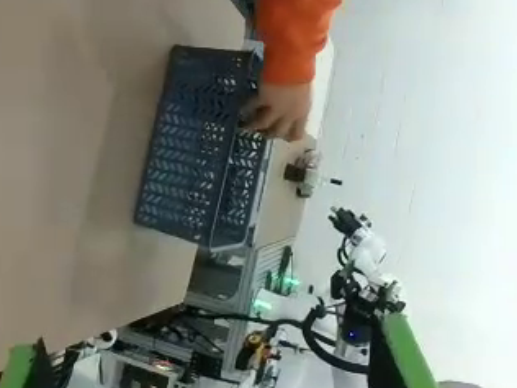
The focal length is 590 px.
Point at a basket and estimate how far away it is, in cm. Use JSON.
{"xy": [205, 167], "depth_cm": 84.7}
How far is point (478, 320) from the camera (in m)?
4.130
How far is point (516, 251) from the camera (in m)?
4.086
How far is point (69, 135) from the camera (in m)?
0.658
